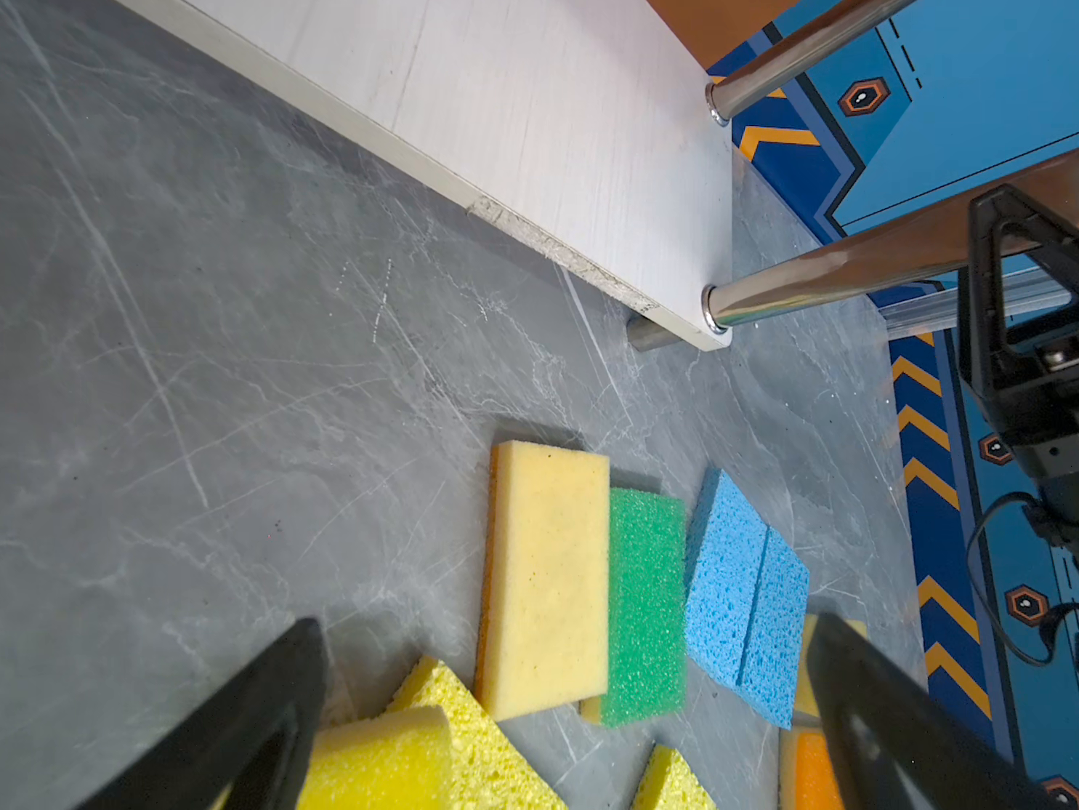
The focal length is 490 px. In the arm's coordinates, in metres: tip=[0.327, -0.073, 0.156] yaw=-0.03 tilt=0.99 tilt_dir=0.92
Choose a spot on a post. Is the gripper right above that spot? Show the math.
Post: at (870, 262)
Spot straight below the gripper: (323, 581)
Error right in the image ≈ 0.191 m
Error up in the image ≈ 0.136 m
Image right, in the arm's axes = (cos(yaw), sin(yaw)) = (cos(-0.03), sin(-0.03)) = (1.000, -0.030)
Image up, in the arm's axes = (-sin(yaw), cos(yaw)) = (0.030, 1.000)
Move = error right × image right + error up × image up = 0.191 × (1.000, -0.030) + 0.136 × (0.030, 1.000) = (0.195, 0.130) m
Target = tip + move = (0.327, -0.073) + (0.195, 0.130) = (0.522, 0.057) m
Length of the move = √(0.195² + 0.130²) = 0.234 m
Lined up (within 0.02 m)? 0.234 ≥ 0.02, so no
